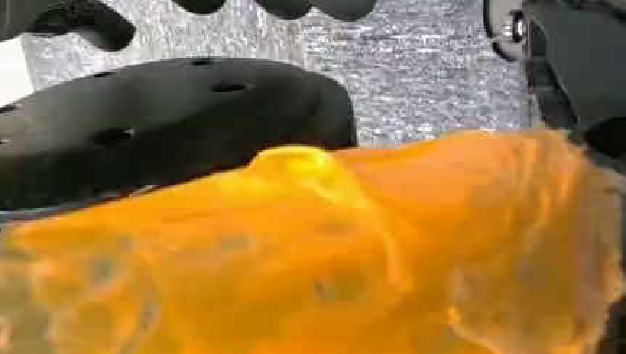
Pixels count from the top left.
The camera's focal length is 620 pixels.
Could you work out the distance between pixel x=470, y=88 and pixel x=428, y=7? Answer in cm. approx. 9.8 centimeters
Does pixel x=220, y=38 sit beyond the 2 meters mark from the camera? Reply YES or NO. NO
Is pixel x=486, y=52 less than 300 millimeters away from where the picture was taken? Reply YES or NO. NO
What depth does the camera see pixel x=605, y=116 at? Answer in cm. approx. 23.3 centimeters
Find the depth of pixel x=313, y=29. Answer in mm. approx. 797 millimeters
